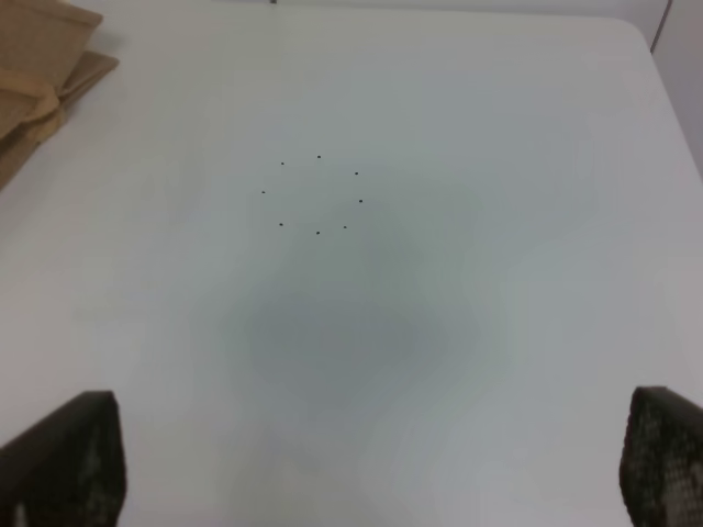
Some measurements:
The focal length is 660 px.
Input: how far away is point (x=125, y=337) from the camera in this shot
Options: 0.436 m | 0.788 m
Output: 0.436 m
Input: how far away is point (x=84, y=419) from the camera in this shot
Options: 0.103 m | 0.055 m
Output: 0.103 m
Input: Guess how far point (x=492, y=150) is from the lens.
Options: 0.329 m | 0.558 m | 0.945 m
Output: 0.558 m
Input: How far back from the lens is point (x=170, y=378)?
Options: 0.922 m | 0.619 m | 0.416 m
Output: 0.416 m
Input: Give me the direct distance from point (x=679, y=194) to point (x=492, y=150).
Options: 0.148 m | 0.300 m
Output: 0.148 m
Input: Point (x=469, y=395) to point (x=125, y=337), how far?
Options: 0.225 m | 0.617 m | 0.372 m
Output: 0.225 m
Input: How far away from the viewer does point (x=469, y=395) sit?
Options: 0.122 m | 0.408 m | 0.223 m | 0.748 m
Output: 0.408 m
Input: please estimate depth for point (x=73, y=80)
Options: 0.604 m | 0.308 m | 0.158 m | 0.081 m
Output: 0.604 m
